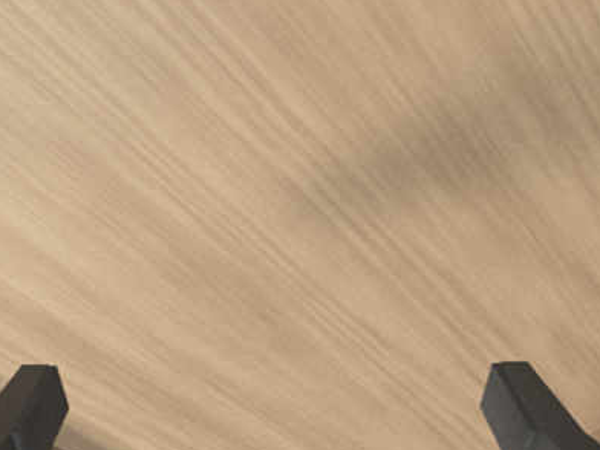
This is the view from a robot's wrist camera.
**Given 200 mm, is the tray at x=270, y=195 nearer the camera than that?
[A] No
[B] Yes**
[B] Yes

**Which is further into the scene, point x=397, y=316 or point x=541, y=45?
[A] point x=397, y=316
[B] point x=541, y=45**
[A] point x=397, y=316

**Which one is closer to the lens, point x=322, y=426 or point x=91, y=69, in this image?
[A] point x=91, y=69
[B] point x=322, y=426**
[A] point x=91, y=69

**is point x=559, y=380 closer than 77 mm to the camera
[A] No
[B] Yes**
[A] No

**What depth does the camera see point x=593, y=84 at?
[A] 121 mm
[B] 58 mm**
[A] 121 mm

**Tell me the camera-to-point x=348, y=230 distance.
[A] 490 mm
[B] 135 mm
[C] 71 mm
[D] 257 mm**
[B] 135 mm

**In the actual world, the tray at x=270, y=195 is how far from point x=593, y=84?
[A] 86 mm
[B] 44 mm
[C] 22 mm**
[A] 86 mm

